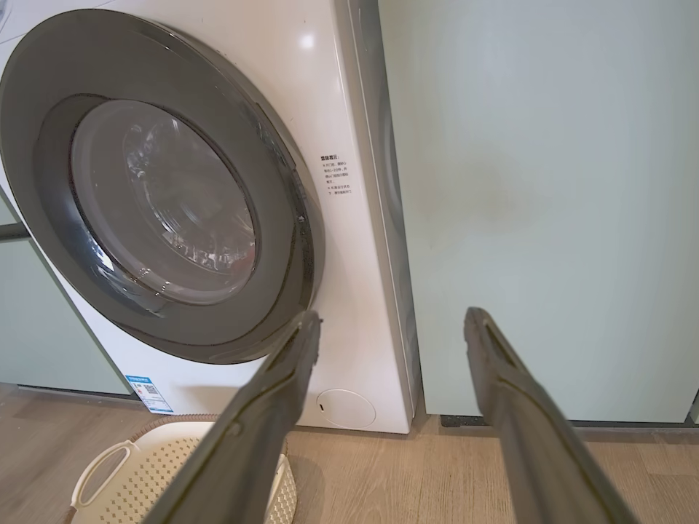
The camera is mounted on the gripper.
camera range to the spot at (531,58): 32.8 cm
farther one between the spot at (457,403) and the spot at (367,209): The spot at (457,403)
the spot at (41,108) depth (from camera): 48.4 cm
